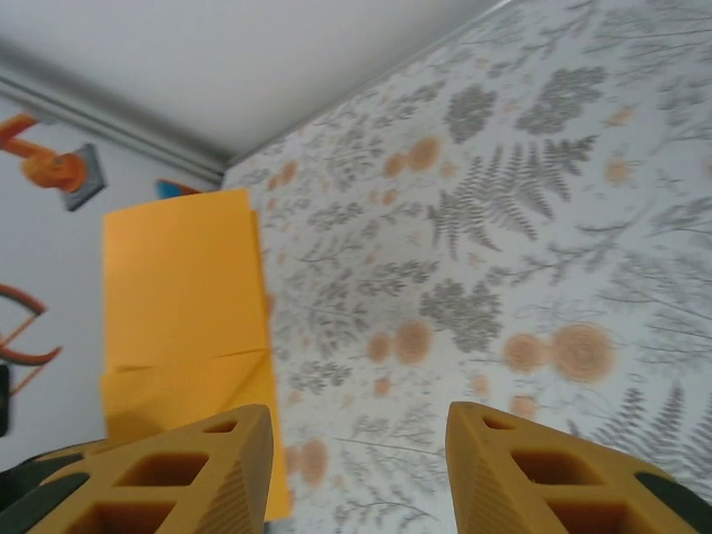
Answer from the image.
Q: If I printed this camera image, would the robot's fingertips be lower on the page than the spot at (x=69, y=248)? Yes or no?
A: Yes.
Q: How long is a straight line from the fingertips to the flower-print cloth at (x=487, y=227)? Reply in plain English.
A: approx 12.2 inches
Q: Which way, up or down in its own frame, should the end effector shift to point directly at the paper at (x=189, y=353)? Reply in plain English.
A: It's down.
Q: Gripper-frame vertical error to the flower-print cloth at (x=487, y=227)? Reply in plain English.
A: It's 2.5 inches down in the gripper's frame.
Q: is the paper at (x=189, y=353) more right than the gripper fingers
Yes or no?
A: No
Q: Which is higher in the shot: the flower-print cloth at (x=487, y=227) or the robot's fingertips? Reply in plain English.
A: In the shot, the flower-print cloth at (x=487, y=227) appears higher than the robot's fingertips.
